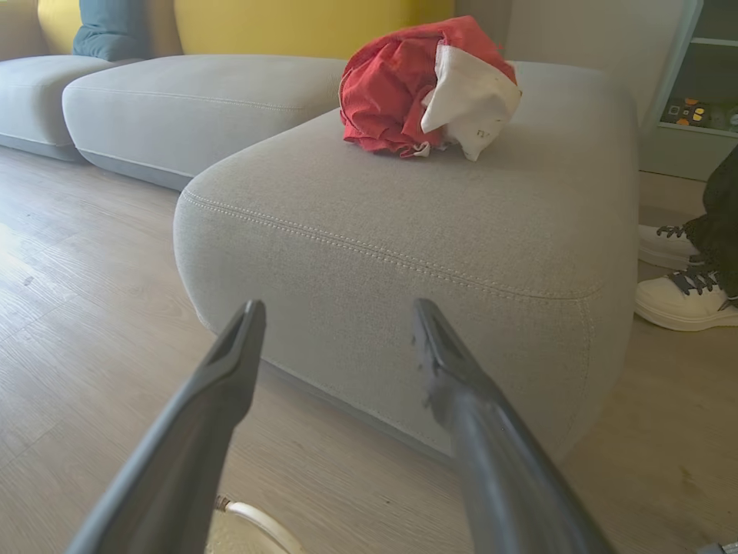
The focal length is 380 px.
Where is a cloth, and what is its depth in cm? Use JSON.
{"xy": [431, 93], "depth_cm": 40.7}
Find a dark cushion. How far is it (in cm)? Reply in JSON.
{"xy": [110, 39], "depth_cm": 151.1}
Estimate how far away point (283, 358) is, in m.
0.519
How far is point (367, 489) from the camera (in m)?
0.506
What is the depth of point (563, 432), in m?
0.353
